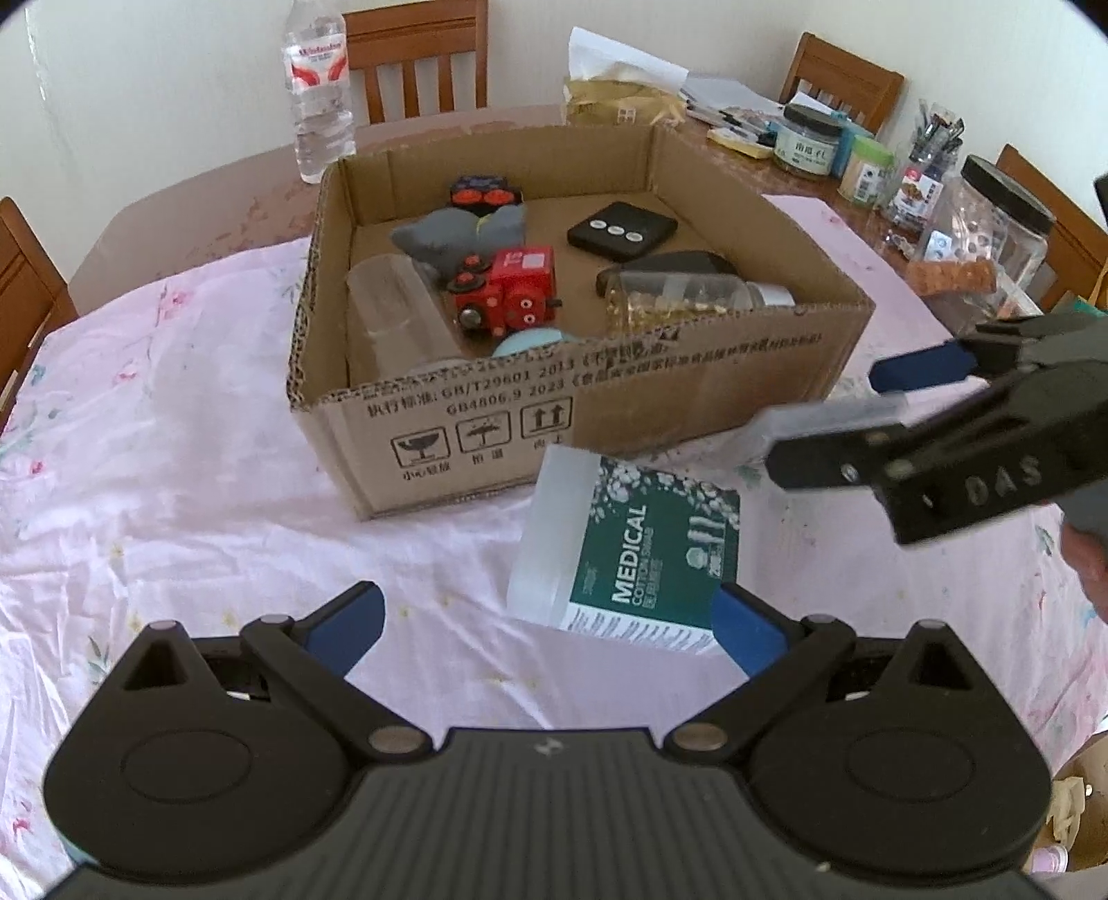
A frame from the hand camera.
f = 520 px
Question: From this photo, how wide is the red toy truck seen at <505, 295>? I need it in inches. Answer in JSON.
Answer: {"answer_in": 1.9}

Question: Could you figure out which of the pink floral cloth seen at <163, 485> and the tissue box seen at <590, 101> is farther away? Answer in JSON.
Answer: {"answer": "tissue box"}

